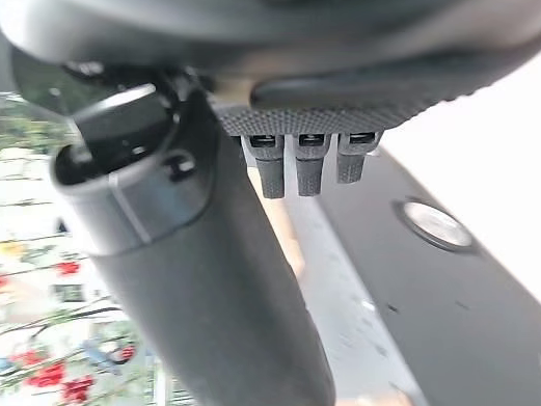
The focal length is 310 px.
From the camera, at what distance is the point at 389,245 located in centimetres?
63.2

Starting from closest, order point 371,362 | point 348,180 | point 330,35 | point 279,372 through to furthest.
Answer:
point 330,35 → point 279,372 → point 348,180 → point 371,362

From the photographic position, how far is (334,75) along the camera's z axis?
0.179ft

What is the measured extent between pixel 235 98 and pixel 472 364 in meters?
0.545

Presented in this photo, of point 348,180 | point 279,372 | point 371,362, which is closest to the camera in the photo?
point 279,372

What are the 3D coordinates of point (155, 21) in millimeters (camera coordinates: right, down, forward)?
(-16, -25, 46)

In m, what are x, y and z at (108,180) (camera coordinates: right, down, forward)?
(-0.027, -0.004, 0.052)

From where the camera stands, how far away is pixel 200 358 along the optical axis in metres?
0.068

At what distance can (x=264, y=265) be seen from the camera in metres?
0.069

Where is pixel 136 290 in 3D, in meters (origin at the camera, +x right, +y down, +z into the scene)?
(-0.026, 0.017, 0.060)

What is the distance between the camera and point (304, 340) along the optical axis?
8.0 centimetres

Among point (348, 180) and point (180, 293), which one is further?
point (348, 180)

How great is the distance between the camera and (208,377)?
0.071m

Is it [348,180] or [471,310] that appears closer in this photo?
[348,180]

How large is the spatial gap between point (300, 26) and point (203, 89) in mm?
23

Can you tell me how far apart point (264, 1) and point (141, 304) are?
0.184ft

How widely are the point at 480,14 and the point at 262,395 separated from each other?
0.086m

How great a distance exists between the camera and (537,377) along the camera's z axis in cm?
44.5

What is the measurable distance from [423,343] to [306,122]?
480 millimetres

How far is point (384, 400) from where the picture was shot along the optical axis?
420 mm

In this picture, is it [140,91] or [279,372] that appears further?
[279,372]

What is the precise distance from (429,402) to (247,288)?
1.453 ft

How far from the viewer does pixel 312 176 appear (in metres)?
0.169
